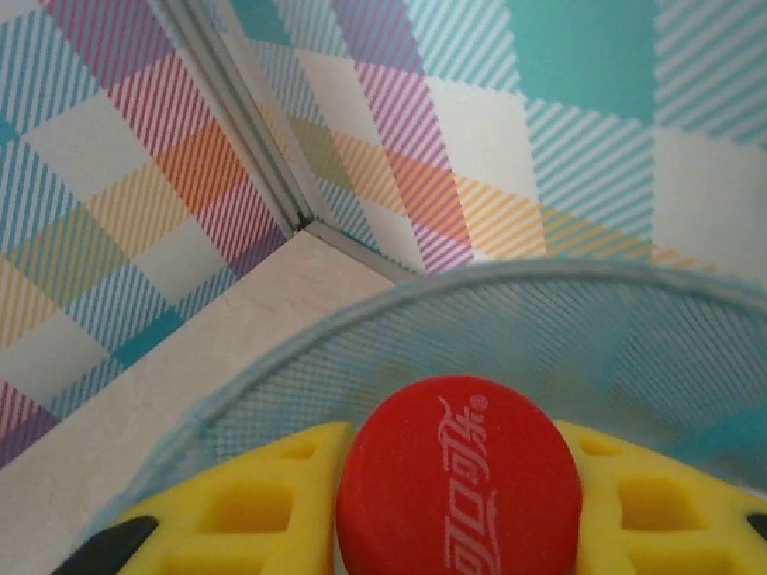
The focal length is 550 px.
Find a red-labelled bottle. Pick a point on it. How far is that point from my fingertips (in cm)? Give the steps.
Where the fingertips would meet: pixel (448, 456), depth: about 9.3 cm
Red-labelled bottle: pixel (460, 484), depth: about 6.5 cm
Ahead = object depth - fingertip depth = 6.5 - 9.3 = -2.8 cm
Right of the fingertips: about 0.1 cm
Down from the fingertips: about -0.7 cm
Distance = sqrt(ahead^2 + right^2 + down^2) = sqrt((-2.8)^2 + 0.1^2 + (-0.7)^2) = 2.9 cm
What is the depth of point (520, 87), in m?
0.340
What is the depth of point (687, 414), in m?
0.205
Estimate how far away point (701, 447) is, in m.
0.211
